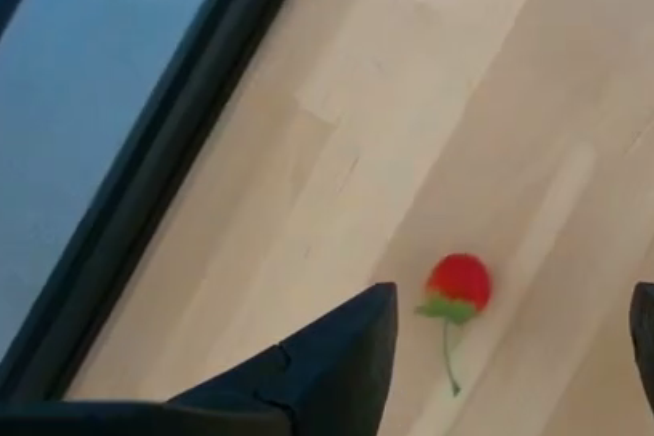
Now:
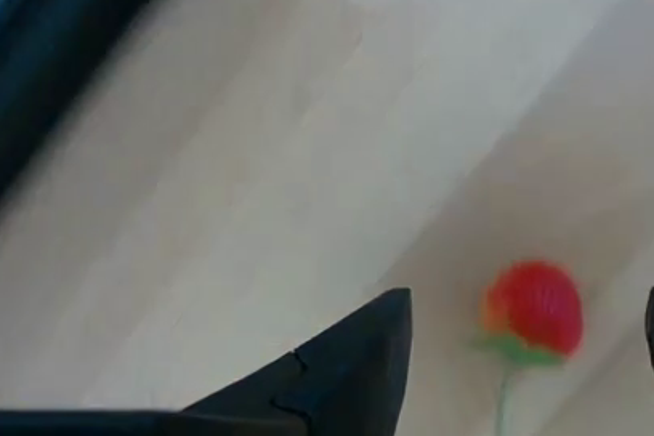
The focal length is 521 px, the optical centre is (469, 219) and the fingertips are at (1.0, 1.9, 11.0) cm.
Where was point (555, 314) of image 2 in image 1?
[469, 283]
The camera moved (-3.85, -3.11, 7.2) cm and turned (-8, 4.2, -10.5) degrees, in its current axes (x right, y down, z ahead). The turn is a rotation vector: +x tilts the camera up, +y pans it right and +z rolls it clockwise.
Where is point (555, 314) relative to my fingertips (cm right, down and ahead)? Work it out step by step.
Same point in image 1: (469, 283)
Lens distortion: small
With the camera's turn undone = (469, 283) rotated by (8, -4.2, 10.5) degrees = (426, 206)
Parallax in x = 426 − 555 = -129 px
Pixels from centre = 426 − 469 = -43 px
Depth = (focal length × move right − pixels from centre × move ahead) / parallax = (521 × (-3.85) − (-43) × 7.2) / (-129) = (-2005.85 − (-309.6)) / (-129) = -1696.25 / (-129) = 13.1 cm
Right of the camera = (x − centre x) × depth / focal length = (555 − 469) × 13.1 / 521 = 2.2 cm
Down from the camera = (y − centre y) × depth / focal length = (314 − 219) × 13.1 / 521 = 2.4 cm
From the fingertips = (right, down, depth) − fingertips = (2.2, 2.4, 13.1) − (1.0, 1.9, 11.0) = (1.2, 0.5, 2.1) cm
Between the fingers? no
